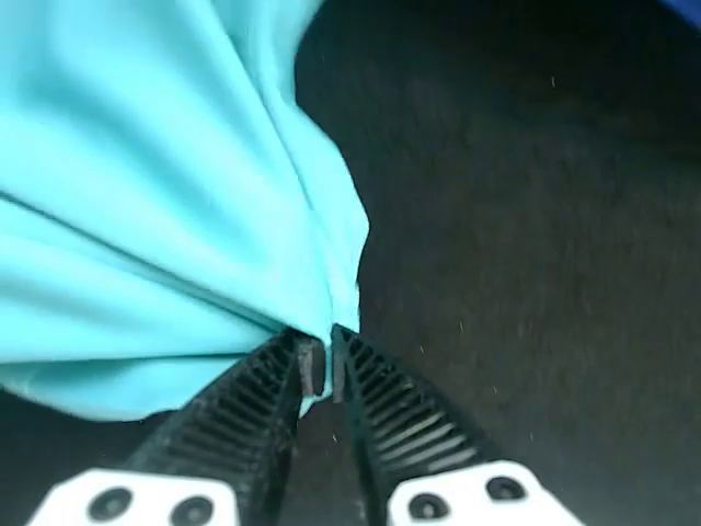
At what distance from the camera does point (390, 123) appear? -> 17.6 centimetres or so.
the depth at point (401, 294)? -> About 18.8 centimetres from the camera.
Estimate the camera's range to point (521, 359). -> Roughly 19.6 centimetres.
If I drew a straight line from point (390, 123) to point (449, 150), how long would it be? -> About 2.4 centimetres apart.
What is the true 3D distance from point (609, 18) to point (699, 339)? -> Estimated: 12.9 centimetres.
